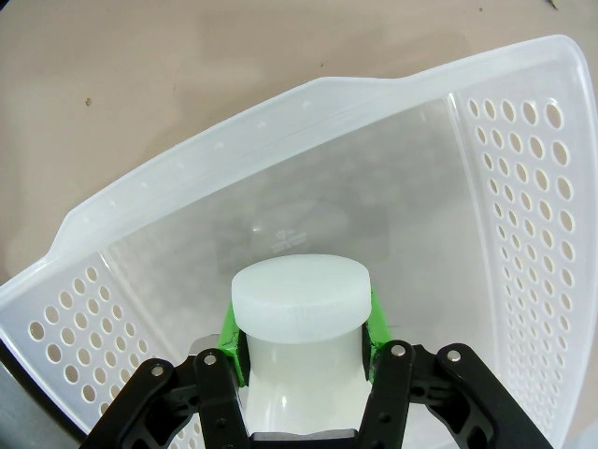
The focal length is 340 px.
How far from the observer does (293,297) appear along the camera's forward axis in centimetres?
11.5

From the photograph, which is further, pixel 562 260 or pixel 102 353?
pixel 102 353

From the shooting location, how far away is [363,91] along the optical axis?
71 mm

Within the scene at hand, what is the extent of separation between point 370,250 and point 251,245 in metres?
0.057

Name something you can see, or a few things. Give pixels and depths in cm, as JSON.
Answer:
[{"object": "flask", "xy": [299, 298], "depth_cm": 11.4}, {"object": "basket", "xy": [524, 188], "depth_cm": 11.4}]

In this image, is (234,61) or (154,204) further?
(234,61)

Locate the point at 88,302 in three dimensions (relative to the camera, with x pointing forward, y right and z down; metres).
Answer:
(0.136, -0.100, 0.033)

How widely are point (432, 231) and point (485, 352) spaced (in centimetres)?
10.4

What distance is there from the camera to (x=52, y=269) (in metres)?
0.088

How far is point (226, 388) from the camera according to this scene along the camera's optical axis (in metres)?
0.087

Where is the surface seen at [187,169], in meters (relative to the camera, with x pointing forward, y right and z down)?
(0.076, -0.027, -0.015)

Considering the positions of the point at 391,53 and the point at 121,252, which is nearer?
the point at 391,53

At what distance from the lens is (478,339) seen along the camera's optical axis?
0.615ft

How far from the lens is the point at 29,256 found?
15.9 centimetres

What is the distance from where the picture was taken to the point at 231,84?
13.1cm

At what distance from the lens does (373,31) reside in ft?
0.408

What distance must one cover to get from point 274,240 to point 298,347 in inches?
2.31

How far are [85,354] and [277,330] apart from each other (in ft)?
0.298
